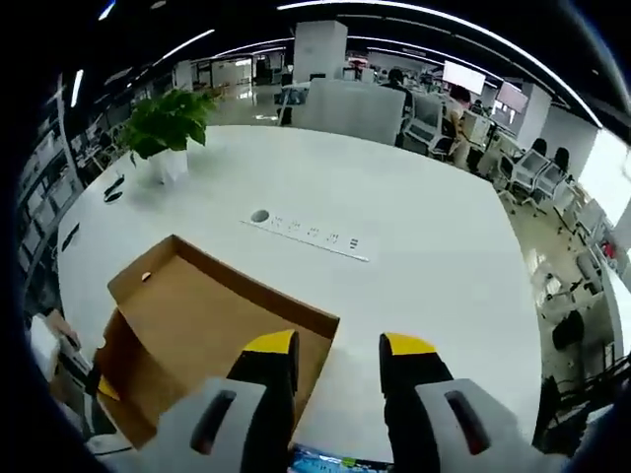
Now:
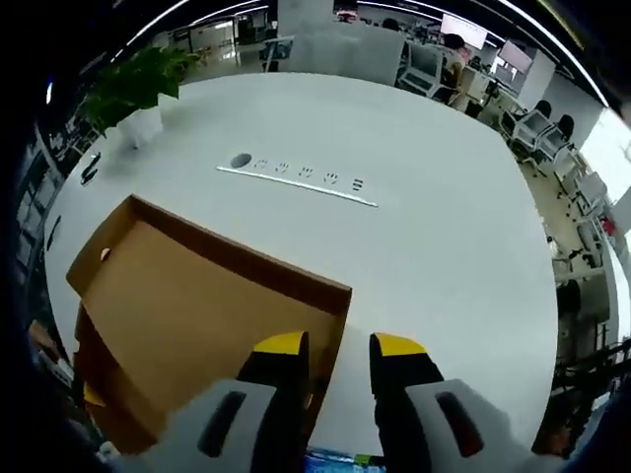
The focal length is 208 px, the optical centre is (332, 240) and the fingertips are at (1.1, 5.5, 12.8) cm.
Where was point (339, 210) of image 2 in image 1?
[338, 264]
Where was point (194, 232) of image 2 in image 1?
[224, 269]
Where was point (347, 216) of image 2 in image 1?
[345, 269]
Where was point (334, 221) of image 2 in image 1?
[333, 273]
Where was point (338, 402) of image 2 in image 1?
[323, 409]
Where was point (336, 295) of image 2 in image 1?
[327, 322]
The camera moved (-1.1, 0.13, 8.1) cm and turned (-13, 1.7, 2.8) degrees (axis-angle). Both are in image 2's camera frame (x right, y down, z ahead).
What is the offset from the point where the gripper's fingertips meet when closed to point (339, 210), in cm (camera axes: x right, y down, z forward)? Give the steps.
Match in image 1: (338, 264)
Lens distortion: small
Without the rotation = (338, 264) rotated by (13, -1.7, -2.8) degrees = (332, 216)
Disparity in x = 332 - 339 = -7 px, too small to triangulate
Depth by eye ≈ 28.5 cm
Right of the camera = (x - centre x) * depth / focal length = (339 - 332) * 28.5 / 208 = 1.0 cm
Down from the camera = (y - centre y) * depth / focal length = (210 - 240) * 28.5 / 208 = -4.1 cm
Offset = (right, down, depth) - fingertips = (1.0, -4.1, 28.5) - (1.1, 5.5, 12.8) = (-0.1, -9.6, 15.7) cm
Would closing now pinch that exact spot? no
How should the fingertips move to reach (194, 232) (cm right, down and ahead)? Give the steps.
Match in image 1: (224, 269)
Lens distortion: too large to triangulate
Depth by eye ≈ 16.3 cm
Right of the camera ≈ -12.9 cm
Down from the camera ≈ -0.8 cm
Offset = (right, down, depth) - fingertips = (-12.9, -0.8, 16.3) - (1.1, 5.5, 12.8) = (-14.0, -6.3, 3.5) cm
Would closing now pinch that exact spot? no
